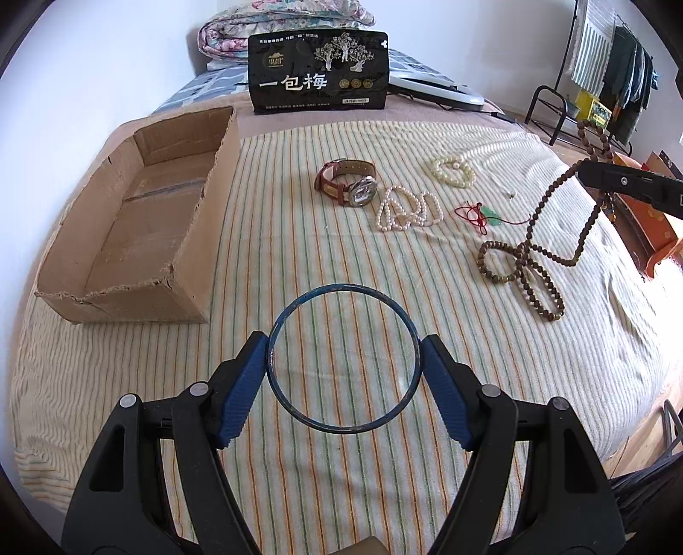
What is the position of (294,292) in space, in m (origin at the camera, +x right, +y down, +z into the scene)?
(-0.035, 0.017, 0.188)

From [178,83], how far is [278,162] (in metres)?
0.884

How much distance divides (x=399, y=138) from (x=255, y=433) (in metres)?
0.364

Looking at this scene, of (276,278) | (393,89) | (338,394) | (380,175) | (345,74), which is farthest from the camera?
(393,89)

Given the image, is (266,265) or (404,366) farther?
(266,265)

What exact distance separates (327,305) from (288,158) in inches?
7.74

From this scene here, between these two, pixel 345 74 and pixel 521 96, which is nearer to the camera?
pixel 345 74

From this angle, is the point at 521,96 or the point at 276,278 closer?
the point at 276,278

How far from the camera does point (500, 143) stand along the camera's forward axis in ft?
1.136

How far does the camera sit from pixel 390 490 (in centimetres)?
11.3

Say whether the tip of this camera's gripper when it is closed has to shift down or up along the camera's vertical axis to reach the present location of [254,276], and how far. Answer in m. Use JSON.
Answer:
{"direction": "up", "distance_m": 0.029}

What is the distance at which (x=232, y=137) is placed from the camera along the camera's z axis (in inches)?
9.35

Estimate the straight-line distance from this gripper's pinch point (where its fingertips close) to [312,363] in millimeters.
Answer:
44

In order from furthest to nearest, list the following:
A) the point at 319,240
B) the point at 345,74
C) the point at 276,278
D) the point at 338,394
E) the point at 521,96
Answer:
the point at 521,96, the point at 345,74, the point at 319,240, the point at 276,278, the point at 338,394

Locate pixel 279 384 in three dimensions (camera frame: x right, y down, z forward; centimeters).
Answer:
(-4.0, 7.3, 15.2)

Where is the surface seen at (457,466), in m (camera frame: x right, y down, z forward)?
(0.072, 0.124, 0.120)

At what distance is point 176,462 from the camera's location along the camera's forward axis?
0.363ft

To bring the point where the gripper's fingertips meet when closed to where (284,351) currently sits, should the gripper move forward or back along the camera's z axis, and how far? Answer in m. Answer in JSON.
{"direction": "forward", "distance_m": 0.034}

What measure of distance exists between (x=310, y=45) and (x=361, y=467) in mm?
523

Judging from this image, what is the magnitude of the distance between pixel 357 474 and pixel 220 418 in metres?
0.106

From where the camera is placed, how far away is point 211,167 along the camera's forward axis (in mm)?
270

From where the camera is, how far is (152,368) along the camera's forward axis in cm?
14.7

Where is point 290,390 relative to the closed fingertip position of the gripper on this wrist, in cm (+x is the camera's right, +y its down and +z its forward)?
(-3.2, 4.1, 1.9)

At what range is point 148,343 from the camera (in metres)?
0.157

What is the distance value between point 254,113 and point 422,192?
0.338 meters

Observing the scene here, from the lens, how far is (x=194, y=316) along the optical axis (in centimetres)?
15.9

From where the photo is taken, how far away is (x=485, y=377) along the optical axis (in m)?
0.154
